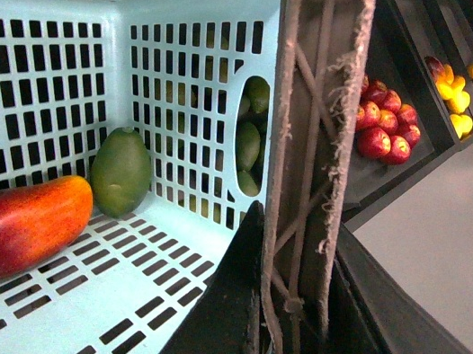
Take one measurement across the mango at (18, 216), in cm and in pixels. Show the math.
Actual span ≈ 6.1 cm
Edges: (10, 189), (35, 265)
Span in the image = sqrt((35 - 10)^2 + (265 - 189)^2) = 80 px
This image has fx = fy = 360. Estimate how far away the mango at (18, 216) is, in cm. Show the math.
Distance = focal length * actual span / span in the image = 360 * 6.1 / 80 = 27.4 cm
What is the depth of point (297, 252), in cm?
6.9
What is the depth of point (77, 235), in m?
0.302
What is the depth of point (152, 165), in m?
0.365
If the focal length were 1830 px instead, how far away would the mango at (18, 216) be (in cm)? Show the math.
Distance = focal length * actual span / span in the image = 1830 * 6.1 / 80 = 139.5 cm
